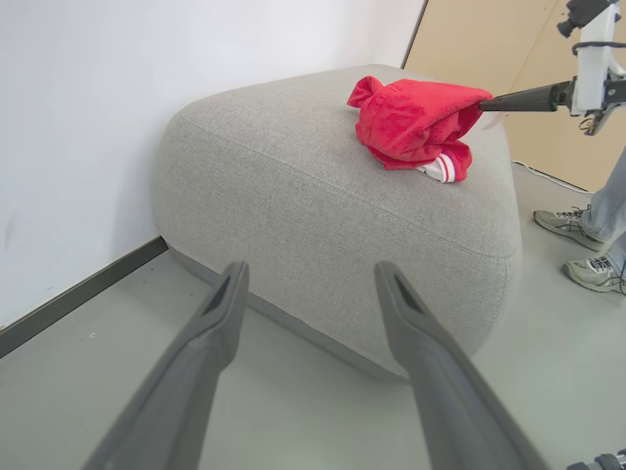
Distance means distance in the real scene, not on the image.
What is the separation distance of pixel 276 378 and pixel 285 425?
71 mm

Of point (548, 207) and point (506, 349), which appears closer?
point (506, 349)

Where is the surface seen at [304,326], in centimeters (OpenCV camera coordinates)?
(-1.4, 13.9, 49.3)

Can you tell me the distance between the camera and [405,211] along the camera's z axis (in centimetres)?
37.4

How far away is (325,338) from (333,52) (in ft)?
2.417

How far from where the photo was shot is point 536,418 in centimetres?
55.9

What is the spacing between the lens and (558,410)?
1.891 ft

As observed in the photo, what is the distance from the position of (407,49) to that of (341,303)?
1.394m

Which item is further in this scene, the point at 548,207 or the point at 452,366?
the point at 548,207

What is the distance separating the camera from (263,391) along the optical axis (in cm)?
48.8

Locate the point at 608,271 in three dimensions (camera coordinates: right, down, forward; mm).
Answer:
(864, 109, 892)

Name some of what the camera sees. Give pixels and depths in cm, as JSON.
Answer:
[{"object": "seat", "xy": [325, 196], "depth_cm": 38.8}]

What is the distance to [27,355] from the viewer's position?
0.442 m

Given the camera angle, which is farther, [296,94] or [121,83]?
[296,94]

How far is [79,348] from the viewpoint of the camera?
47.0 centimetres

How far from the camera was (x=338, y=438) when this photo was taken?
1.509 feet

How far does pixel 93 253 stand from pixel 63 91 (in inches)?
10.39

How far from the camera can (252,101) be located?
18.55 inches
